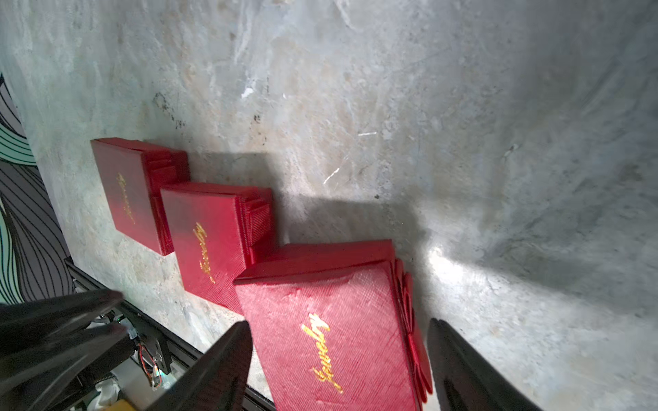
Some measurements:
How far is the point at column 165, row 95 to the point at column 379, row 263 in inches?
8.7 in
Of the two, the point at column 570, row 258 and the point at column 257, row 232, which is closest to the camera?
The point at column 570, row 258
nearer the camera? the point at column 165, row 95 or the point at column 379, row 263
The point at column 379, row 263
Compute the depth of the point at column 278, row 391 in camera coordinates. (Unit: inches)
5.6 in
